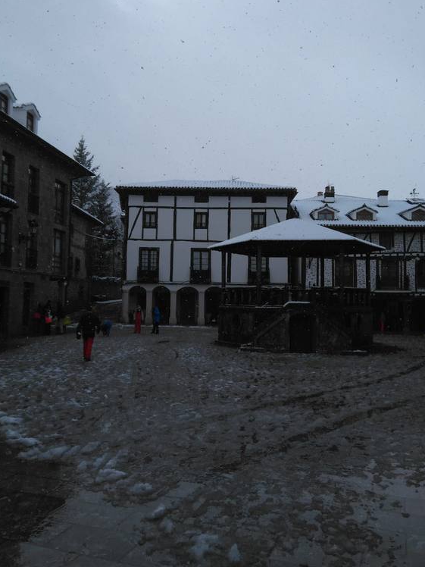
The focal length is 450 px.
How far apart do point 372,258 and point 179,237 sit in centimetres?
1421

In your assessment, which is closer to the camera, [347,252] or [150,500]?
[150,500]

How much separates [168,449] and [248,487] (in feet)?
4.56

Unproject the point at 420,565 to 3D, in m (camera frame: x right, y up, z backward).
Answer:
(1.41, -1.91, -3.12)

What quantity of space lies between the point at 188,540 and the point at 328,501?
4.59ft

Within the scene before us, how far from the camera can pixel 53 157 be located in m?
25.1

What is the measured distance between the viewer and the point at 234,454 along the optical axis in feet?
17.5

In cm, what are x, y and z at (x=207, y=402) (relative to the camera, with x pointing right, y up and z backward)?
(-9, -205, -793)

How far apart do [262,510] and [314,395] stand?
16.3 ft

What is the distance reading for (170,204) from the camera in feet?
111

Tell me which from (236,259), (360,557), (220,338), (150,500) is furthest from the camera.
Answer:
(236,259)

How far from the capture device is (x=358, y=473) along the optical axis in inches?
188

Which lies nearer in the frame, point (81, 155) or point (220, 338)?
point (220, 338)

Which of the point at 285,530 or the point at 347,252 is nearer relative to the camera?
the point at 285,530

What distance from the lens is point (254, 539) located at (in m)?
3.46

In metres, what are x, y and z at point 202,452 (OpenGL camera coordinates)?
(-0.11, -1.98, -5.41)

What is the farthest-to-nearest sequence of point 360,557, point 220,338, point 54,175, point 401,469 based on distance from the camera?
point 54,175 > point 220,338 > point 401,469 > point 360,557

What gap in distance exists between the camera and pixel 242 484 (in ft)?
14.7

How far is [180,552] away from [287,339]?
42.3 ft

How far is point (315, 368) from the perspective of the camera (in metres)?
12.2

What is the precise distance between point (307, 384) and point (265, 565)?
6807 millimetres

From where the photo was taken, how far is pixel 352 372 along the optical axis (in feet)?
37.6

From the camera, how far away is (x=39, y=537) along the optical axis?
349 centimetres
